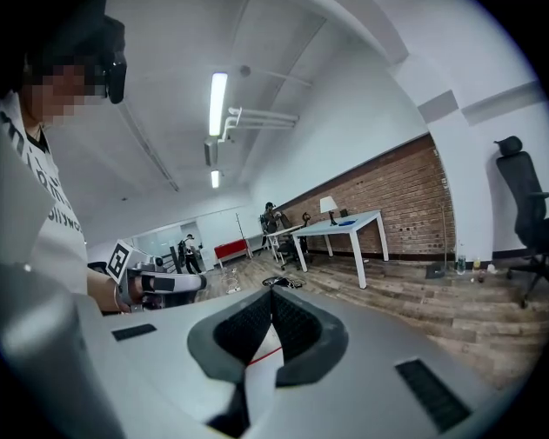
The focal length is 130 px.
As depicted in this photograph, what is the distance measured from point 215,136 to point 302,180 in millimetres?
1959

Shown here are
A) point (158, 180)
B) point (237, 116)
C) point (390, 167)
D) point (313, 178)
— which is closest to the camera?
point (390, 167)

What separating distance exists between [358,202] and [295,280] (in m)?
1.593

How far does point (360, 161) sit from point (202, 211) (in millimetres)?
5257

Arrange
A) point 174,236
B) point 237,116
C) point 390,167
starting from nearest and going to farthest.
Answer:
point 390,167 < point 237,116 < point 174,236

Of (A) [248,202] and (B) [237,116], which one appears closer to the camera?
(B) [237,116]

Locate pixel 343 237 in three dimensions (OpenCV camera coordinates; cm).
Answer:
(126.0, 33.0, 224.4)

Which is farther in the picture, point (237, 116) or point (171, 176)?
point (171, 176)

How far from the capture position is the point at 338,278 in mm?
1636

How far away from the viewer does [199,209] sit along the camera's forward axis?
189.99 inches

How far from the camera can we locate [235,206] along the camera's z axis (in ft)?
17.595

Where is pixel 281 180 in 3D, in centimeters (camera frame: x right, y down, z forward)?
(18.1, -102.0, 335.2)

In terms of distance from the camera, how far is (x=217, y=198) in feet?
16.838

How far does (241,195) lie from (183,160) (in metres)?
2.756

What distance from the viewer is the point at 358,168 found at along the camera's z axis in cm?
166.9

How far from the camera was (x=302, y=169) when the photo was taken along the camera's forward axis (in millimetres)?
2570

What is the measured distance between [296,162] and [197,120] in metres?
2.240

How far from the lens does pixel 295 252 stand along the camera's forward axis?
2.557m

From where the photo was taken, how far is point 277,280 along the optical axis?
6.153ft

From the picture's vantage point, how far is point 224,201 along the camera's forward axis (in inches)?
205.77

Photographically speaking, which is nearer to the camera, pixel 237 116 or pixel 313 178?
pixel 237 116

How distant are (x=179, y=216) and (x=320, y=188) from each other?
5069mm

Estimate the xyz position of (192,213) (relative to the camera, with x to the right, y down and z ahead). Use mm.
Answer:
(-3228, -256, 4710)
